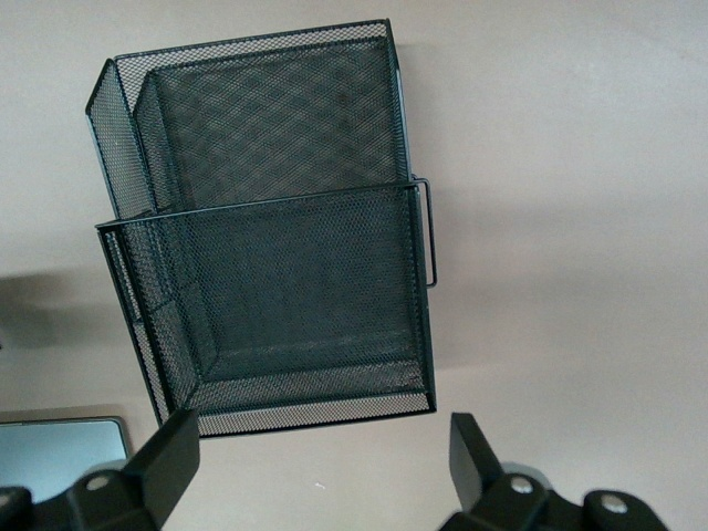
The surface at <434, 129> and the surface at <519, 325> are 24.9 centimetres apart.
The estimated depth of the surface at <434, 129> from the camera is 45.0 centimetres.
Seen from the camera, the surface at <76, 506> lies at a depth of 9.8 centimetres.
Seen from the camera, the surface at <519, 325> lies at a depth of 51.0 centimetres.
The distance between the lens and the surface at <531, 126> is 44.9 centimetres.
